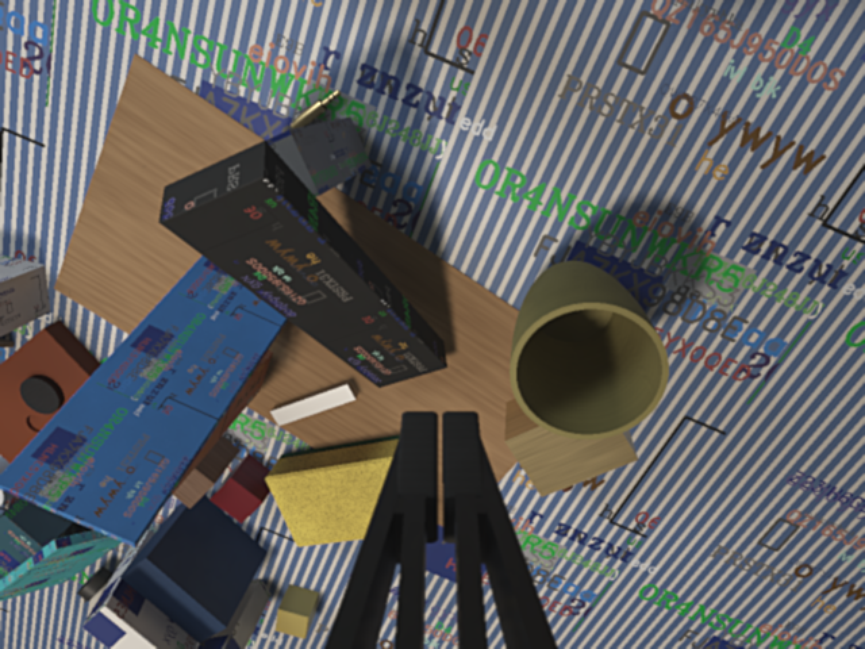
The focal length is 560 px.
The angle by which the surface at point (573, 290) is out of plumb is 2°.
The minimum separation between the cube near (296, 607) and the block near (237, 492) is 10.4cm.
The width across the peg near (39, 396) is 3.5cm.
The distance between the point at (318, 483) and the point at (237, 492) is 7.3cm.
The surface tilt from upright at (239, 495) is 89°.
